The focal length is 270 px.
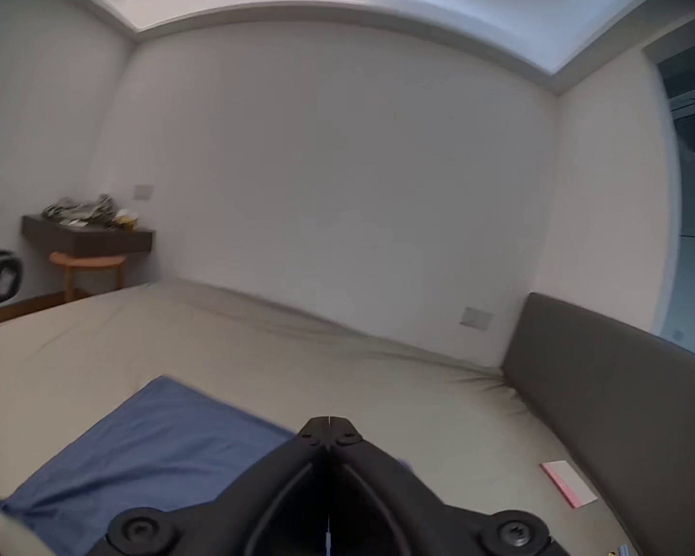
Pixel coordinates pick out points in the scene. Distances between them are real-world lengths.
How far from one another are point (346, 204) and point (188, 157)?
1026mm

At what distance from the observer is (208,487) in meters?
0.329

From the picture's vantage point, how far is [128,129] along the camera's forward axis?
137.6cm

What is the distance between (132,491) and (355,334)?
118.5cm

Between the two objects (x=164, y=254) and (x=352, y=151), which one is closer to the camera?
(x=352, y=151)

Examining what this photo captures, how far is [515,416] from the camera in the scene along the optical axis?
882 mm

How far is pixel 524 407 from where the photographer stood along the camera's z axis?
97.3 cm

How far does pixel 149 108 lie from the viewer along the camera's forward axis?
1.356 m

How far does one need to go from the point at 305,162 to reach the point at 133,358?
3.957 ft

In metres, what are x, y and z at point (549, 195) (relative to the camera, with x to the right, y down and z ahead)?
(1.188, -0.510, 1.296)

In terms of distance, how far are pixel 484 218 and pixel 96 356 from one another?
5.682ft

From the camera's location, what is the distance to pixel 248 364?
2.609 ft

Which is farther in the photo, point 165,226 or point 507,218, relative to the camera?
point 165,226

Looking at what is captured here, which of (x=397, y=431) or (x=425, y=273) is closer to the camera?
(x=397, y=431)

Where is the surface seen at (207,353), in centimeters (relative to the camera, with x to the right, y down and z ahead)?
(-44.8, 23.4, 77.0)

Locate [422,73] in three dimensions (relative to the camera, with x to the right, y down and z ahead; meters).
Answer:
(0.445, -1.192, 1.275)

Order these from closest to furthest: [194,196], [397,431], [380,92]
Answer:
[397,431]
[380,92]
[194,196]

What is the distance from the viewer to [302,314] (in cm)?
143.2

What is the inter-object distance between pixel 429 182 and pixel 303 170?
0.657 metres

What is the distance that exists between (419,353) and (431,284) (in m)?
0.366

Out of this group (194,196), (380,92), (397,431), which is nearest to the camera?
(397,431)

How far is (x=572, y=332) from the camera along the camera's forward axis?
884 mm

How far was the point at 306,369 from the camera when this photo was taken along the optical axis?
2.880 feet
